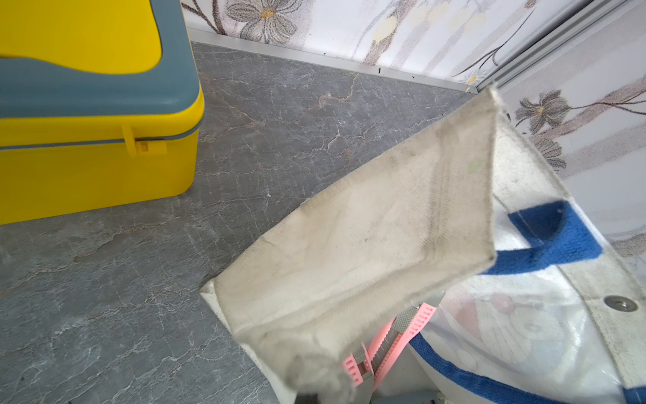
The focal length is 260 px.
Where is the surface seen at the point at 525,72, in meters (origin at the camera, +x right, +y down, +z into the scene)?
(0.480, -0.289, 0.603)

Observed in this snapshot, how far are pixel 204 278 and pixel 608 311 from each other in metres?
0.30

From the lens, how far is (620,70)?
48.3 centimetres

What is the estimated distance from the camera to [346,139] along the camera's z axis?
14.51 inches

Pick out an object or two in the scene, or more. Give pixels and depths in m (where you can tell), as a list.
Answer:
- pouch [367, 240]
- grey handle [70, 90]: 0.122 m

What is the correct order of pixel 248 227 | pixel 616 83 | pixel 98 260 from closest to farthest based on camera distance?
pixel 98 260, pixel 248 227, pixel 616 83

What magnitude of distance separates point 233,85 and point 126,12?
15.8 centimetres

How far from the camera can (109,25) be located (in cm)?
13.5

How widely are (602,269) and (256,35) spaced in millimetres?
411

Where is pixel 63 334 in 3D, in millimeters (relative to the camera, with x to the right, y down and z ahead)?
(-196, 93, 193)

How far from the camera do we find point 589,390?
0.546ft

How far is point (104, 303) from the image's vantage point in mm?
208

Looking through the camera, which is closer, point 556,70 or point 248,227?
point 248,227

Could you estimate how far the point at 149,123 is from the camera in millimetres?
142

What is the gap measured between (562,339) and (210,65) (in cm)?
38.6

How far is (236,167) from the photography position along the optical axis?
0.28 meters

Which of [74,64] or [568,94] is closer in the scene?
[74,64]

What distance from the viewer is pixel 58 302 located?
19.5 cm
